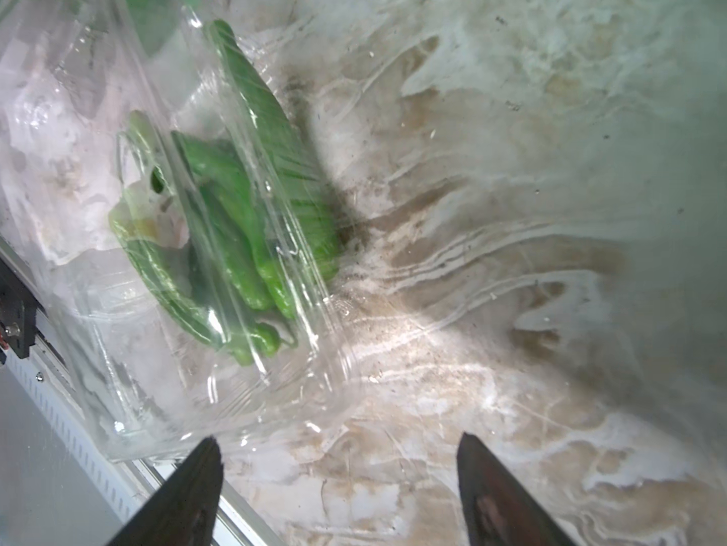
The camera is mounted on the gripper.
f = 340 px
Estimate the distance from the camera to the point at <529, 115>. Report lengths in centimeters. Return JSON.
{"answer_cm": 11.7}
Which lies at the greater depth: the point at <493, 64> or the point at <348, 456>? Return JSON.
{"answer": "point at <348, 456>"}
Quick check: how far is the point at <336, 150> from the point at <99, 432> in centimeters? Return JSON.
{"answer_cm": 31.4}
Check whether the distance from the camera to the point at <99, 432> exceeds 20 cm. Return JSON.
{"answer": true}
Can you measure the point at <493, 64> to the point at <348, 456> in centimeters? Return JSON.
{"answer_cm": 17.1}
